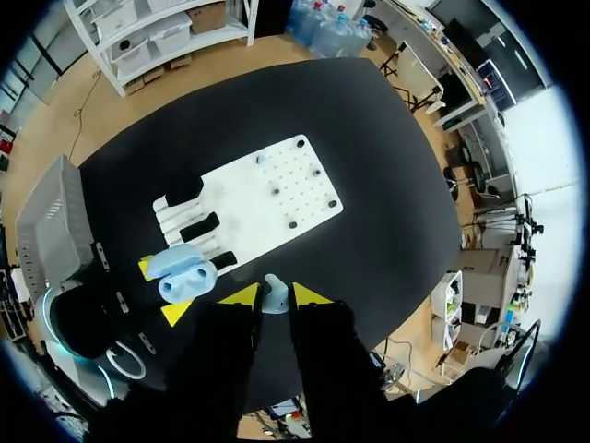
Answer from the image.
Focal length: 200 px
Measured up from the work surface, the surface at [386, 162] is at 0.0 cm.
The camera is 31.5 cm above the work surface.
